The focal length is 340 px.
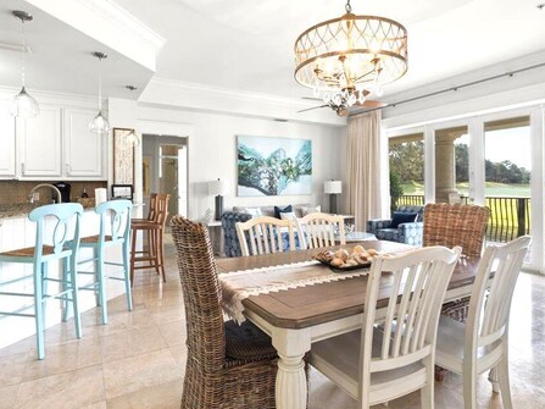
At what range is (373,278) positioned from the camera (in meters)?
1.24

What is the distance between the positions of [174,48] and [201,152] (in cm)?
237

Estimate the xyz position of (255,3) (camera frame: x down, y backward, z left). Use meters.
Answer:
(-1.65, -2.72, 0.14)

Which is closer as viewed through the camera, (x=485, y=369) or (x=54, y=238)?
(x=485, y=369)

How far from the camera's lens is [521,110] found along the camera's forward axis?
183 inches

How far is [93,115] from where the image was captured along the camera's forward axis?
190 inches

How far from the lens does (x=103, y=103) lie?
190 inches

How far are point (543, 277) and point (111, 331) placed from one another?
16.3ft

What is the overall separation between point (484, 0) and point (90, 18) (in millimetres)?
3454

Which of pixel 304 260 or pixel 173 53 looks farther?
pixel 173 53

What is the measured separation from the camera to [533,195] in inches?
181

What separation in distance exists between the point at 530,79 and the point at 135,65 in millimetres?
4822

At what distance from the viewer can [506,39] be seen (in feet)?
12.7

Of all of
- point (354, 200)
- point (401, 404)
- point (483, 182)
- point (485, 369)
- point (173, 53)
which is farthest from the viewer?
point (354, 200)

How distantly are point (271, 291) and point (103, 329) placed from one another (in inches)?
78.8

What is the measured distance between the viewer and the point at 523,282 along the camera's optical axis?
4.23m

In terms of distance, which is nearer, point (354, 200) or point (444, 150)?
point (444, 150)

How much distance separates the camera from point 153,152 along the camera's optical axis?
7.44 metres

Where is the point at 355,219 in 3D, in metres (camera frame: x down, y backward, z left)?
(0.27, -6.92, -1.65)

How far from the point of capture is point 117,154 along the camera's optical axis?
192 inches

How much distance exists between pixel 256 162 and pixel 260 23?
3.61 metres

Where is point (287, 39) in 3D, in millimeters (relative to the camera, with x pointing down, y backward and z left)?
(-1808, -3671, -157)

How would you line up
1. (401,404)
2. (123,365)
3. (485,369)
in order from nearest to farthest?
(485,369)
(401,404)
(123,365)
